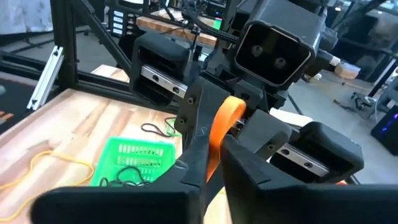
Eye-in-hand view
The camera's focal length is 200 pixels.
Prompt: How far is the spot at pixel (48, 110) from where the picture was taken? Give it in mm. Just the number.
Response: 435

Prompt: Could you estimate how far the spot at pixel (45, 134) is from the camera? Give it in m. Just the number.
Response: 0.380

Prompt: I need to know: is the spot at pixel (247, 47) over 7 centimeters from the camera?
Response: Yes

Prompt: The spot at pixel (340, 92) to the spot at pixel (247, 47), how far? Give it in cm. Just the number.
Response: 483.8

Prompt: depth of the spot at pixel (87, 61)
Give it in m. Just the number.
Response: 2.473

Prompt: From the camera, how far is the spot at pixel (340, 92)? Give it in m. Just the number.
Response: 4.047

